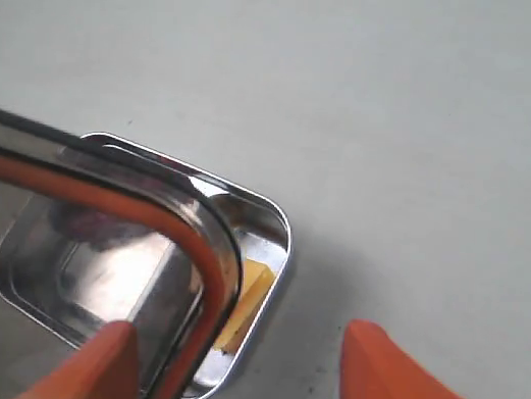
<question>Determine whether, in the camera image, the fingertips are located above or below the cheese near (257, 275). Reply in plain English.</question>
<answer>The fingertips appear below the cheese near (257, 275) in the camera image.</answer>
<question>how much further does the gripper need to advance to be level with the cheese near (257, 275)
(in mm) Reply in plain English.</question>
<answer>The approach-axis offset between the TCP and the cheese near (257, 275) is 213 millimeters.</answer>
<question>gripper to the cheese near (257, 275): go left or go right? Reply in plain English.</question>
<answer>From the hand's current position, the cheese near (257, 275) is to the right.</answer>
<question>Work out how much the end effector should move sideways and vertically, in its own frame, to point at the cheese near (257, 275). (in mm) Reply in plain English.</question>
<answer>The in-plane displacement from the gripper axis to the cheese near (257, 275) amounts to 11 millimeters to the right and 84 millimeters down.</answer>
